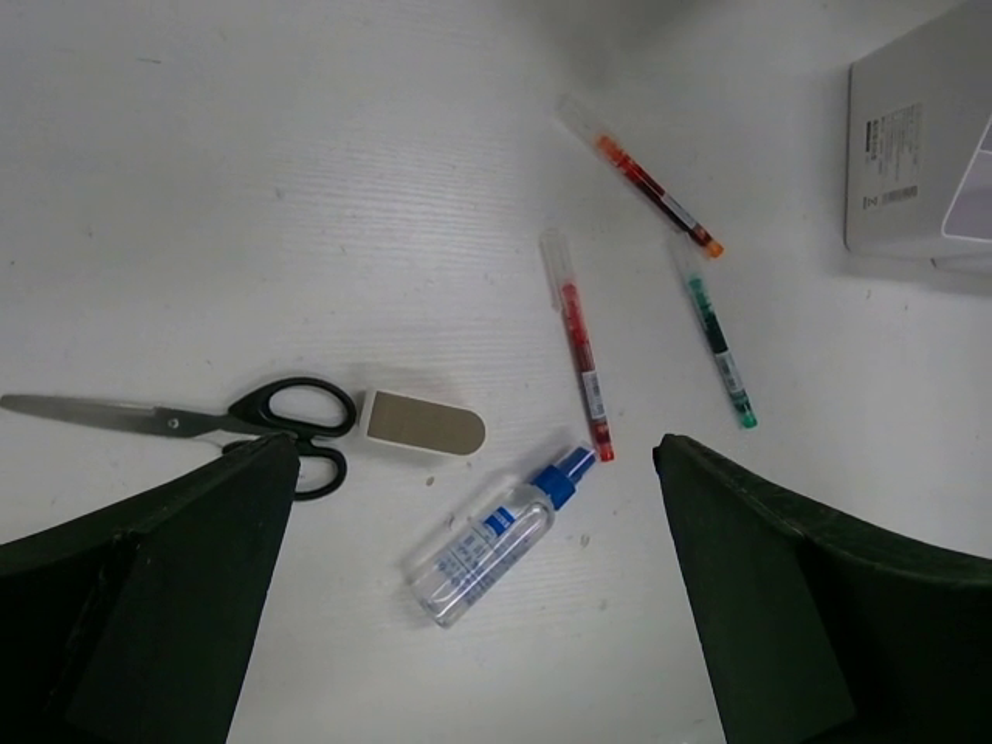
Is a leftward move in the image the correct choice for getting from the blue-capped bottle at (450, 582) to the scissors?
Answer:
Yes.
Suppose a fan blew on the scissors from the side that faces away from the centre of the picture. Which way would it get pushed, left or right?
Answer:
Right.
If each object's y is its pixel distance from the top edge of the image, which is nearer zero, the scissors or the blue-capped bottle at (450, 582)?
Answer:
The scissors.
